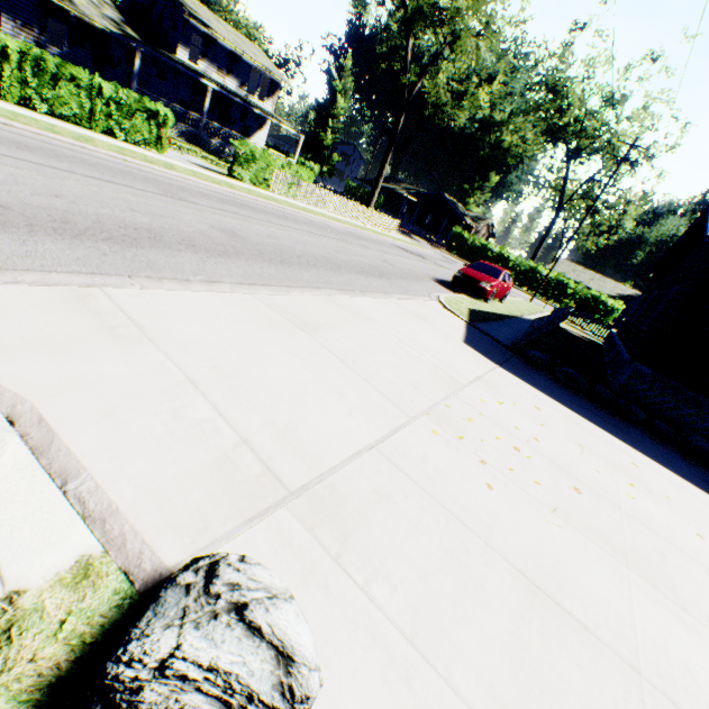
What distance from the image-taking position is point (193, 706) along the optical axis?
1.38 meters

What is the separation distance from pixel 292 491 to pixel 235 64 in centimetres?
4021

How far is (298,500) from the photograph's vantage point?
8.70ft

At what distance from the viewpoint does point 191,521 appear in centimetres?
218

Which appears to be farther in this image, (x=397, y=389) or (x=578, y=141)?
(x=578, y=141)

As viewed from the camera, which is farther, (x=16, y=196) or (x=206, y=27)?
(x=206, y=27)

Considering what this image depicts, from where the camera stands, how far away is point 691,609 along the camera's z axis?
3.44 meters

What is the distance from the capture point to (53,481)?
6.47 feet

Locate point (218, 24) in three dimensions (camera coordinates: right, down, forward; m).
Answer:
(-11.73, -28.46, 31.04)

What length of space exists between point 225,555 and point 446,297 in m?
12.5

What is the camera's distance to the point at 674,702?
8.13 feet

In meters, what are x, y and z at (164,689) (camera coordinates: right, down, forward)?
(-0.71, 1.25, 1.34)

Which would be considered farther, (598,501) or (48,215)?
(48,215)

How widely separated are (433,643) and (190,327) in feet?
11.9

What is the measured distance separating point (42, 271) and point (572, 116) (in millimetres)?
54445

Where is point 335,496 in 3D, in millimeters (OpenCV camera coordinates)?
(-151, 1122, 2838)

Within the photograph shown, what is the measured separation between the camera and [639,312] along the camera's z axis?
16049mm

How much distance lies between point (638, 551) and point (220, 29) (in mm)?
41744

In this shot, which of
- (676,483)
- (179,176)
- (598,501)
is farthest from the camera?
(179,176)

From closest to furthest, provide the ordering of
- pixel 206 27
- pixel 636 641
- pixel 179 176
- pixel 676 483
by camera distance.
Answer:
pixel 636 641 → pixel 676 483 → pixel 179 176 → pixel 206 27

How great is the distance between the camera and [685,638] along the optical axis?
3.06m

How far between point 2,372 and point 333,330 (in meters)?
3.86

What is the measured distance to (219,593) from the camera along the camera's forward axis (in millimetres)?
1580
